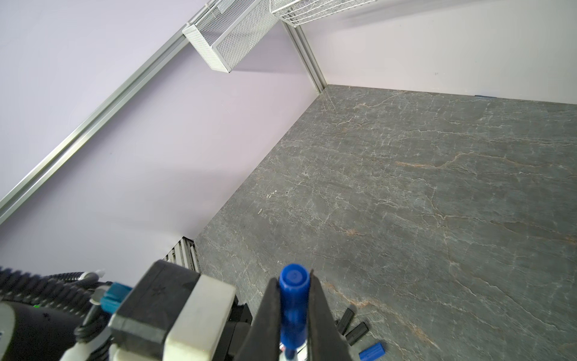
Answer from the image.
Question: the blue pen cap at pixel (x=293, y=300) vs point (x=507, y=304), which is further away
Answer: Point (x=507, y=304).

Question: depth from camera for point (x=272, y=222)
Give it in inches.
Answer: Approx. 20.5 in.

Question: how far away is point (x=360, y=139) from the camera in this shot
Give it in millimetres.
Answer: Approx. 512 mm.

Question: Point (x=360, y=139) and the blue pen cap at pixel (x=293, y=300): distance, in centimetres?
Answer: Approx. 48.1 cm.

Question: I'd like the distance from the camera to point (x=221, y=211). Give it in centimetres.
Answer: Approx. 67.3 cm.

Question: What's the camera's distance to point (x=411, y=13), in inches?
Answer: Approx. 15.6 in.

